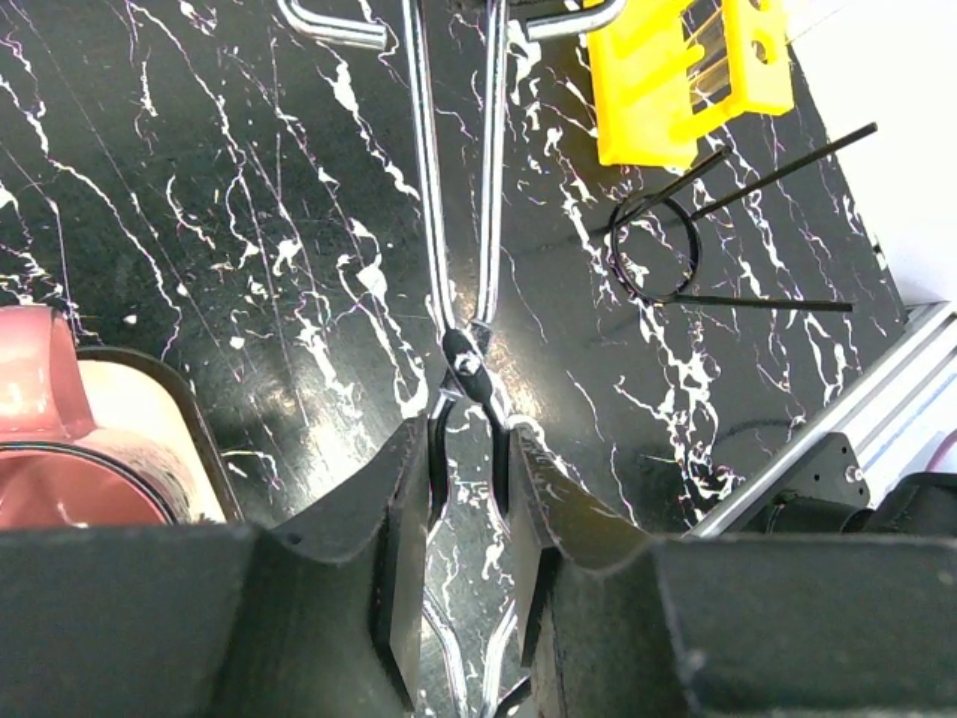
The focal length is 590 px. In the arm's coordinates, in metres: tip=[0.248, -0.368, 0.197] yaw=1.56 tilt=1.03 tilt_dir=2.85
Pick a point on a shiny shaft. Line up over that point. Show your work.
Shiny shaft: at (416, 51)
Spot straight below the gripper: (330, 430)
Gap right in the image: about -0.028 m (measured in the arm's xy plane; from this camera angle, the point appears right of the landing spot)
Gap up in the image: about 0.080 m
Image right, in the arm's axes = (cos(yaw), sin(yaw)) = (cos(1.56), sin(1.56)) = (0.011, 1.000)
Image up, in the arm's axes = (-sin(yaw), cos(yaw)) = (-1.000, 0.011)
Move = gap right * image right + gap up * image up = -0.028 * (0.011, 1.000) + 0.080 * (-1.000, 0.011) = (-0.080, -0.027) m
Goal = tip + move = (0.248, -0.368) + (-0.080, -0.027) = (0.168, -0.395) m
Length of the move = sqrt((-0.080)^2 + (-0.027)^2) = 0.084 m
Lined up before moving (within 0.02 m)? 0.084 >= 0.02, so no
